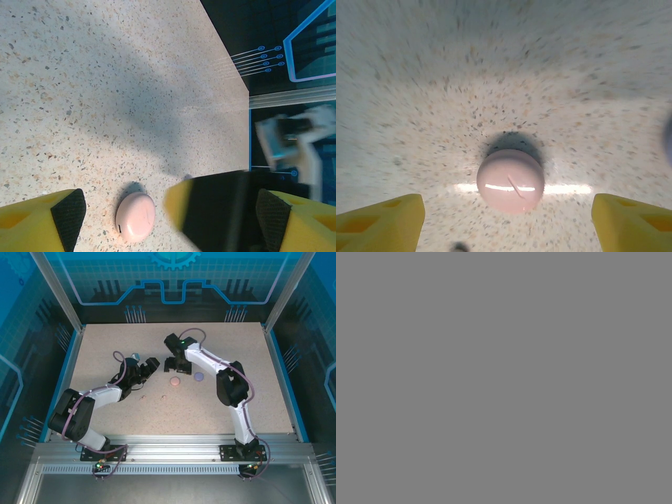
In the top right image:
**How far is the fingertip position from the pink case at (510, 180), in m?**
About 0.046 m.

